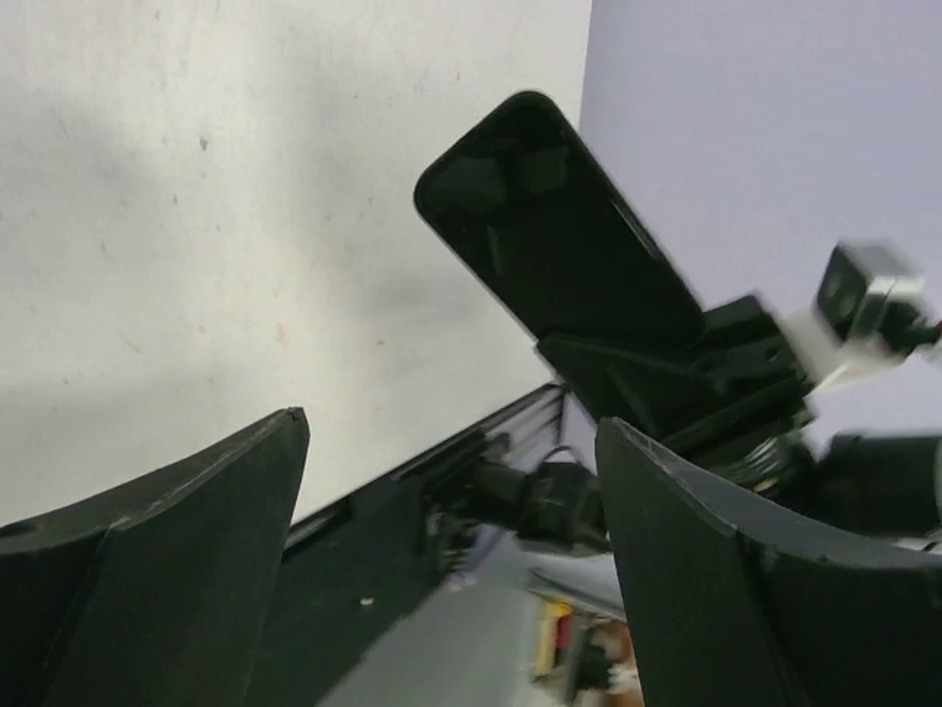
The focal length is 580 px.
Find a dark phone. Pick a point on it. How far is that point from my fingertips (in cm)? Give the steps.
Where the fingertips would meet: pixel (448, 427), depth ≈ 14.9 cm
Dark phone: pixel (518, 198), depth ≈ 25.0 cm
Forward = object depth - fingertip depth = 25.0 - 14.9 = 10.1 cm
Right of the fingertips ≈ 2.7 cm
Down from the fingertips ≈ -8.7 cm
Straight-line distance = sqrt(forward^2 + right^2 + down^2) = sqrt(10.1^2 + 2.7^2 + (-8.7)^2) = 13.6 cm
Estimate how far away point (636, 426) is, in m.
0.300
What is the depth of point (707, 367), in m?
0.280
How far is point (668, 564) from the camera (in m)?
0.094
